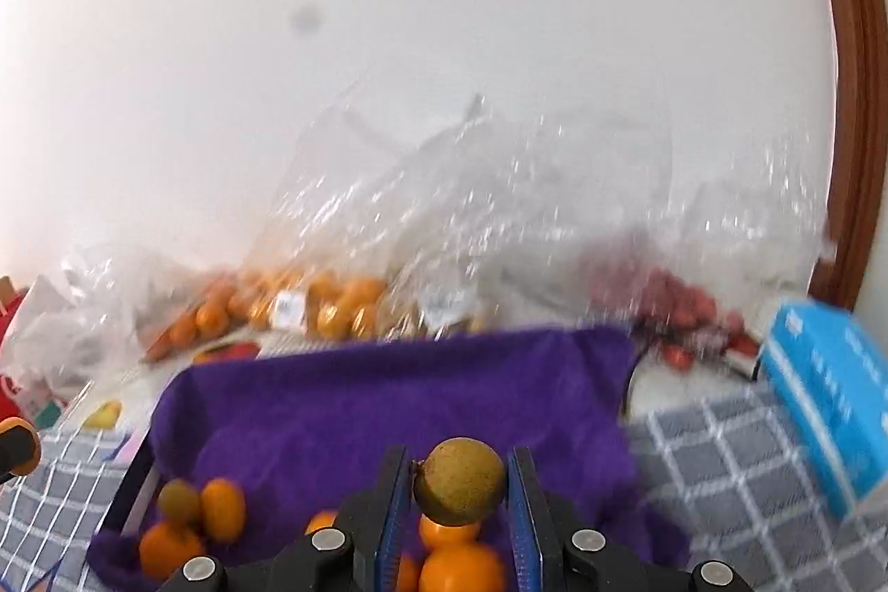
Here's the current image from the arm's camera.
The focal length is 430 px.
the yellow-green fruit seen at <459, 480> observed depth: 109 mm.
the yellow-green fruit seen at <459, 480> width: 23 mm.
